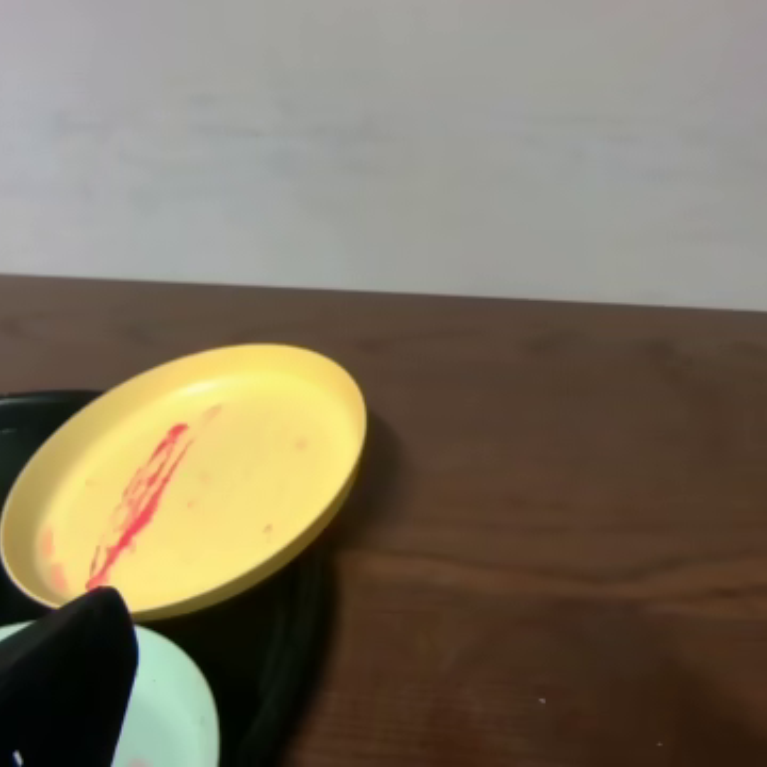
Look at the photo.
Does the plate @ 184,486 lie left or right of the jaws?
left
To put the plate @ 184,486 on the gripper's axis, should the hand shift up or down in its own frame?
down
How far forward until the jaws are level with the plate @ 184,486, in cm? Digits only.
22.3
